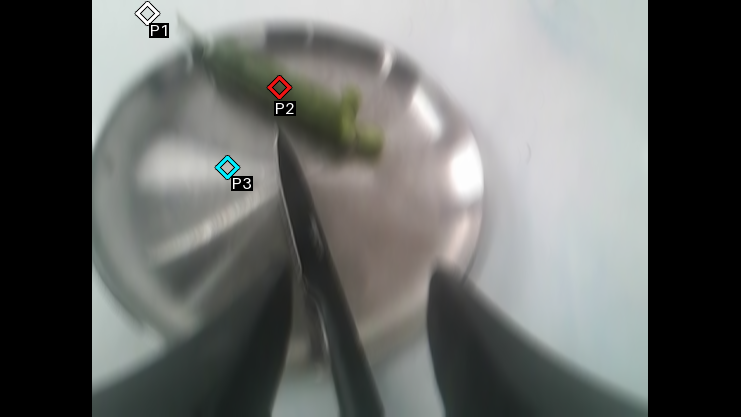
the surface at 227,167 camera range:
30.6 cm.
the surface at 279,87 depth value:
31.8 cm.
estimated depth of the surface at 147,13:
39.9 cm.
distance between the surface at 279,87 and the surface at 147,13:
18.2 cm.
